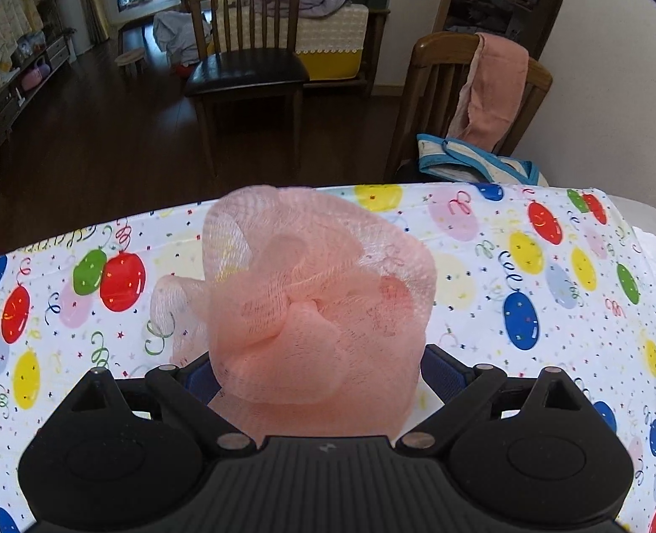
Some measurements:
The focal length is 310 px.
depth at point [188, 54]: 1.52 m
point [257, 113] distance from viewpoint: 1.46 m
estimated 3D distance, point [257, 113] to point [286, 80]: 0.58 m
